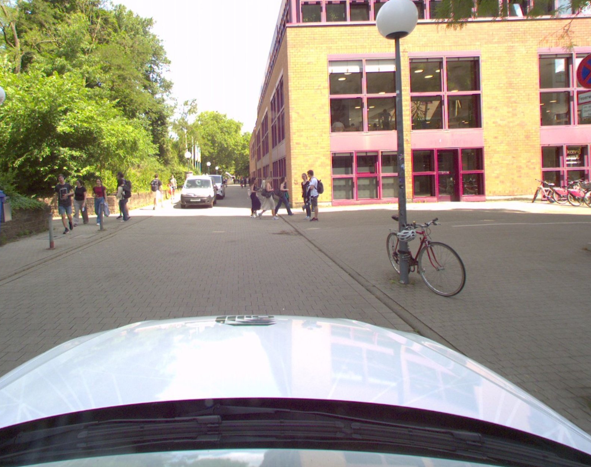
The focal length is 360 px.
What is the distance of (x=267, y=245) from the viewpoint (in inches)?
335

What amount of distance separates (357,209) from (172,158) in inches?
1486

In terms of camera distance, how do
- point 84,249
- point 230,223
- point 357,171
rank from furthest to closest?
point 357,171
point 230,223
point 84,249

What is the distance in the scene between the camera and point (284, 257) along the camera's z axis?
7.36 m

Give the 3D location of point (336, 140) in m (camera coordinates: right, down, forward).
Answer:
(1.97, -4.64, 18.33)

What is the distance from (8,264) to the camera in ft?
19.0

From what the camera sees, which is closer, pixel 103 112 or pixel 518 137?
pixel 103 112

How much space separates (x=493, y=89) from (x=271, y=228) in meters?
15.0

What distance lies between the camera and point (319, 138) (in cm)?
1819

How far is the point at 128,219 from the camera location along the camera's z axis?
12.9 m

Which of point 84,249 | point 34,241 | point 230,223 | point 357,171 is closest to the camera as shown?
point 84,249

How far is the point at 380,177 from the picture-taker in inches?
746

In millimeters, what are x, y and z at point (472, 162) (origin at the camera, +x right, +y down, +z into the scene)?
(10288, -4322, 23073)

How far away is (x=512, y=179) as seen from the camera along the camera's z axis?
20.1 meters

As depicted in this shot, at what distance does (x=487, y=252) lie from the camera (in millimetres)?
7311

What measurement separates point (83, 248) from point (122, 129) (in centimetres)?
1034

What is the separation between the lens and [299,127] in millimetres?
17930

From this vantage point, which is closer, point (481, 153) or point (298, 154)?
point (298, 154)

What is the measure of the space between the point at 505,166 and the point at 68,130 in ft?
72.4

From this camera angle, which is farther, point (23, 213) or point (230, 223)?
point (230, 223)

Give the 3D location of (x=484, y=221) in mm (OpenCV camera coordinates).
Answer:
(5410, -429, 11679)

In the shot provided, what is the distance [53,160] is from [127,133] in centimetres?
361

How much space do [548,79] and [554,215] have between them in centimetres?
1697
